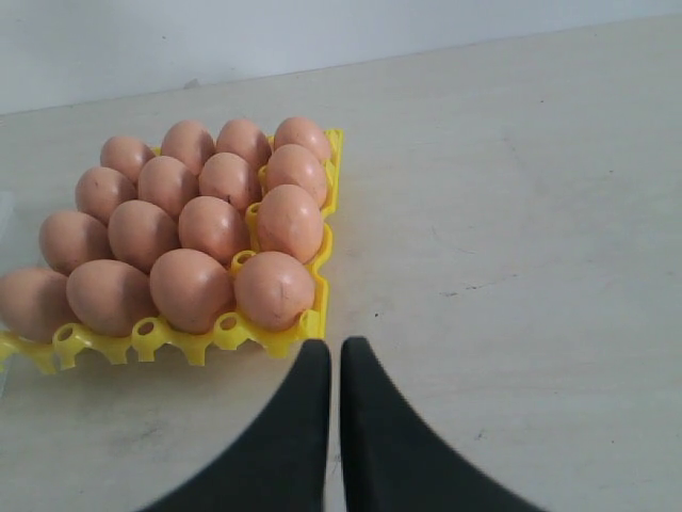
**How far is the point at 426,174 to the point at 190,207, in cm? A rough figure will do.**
20 centimetres

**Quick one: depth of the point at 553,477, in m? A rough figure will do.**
0.25 metres

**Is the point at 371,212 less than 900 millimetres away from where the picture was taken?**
yes

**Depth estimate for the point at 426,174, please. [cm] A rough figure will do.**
44 centimetres

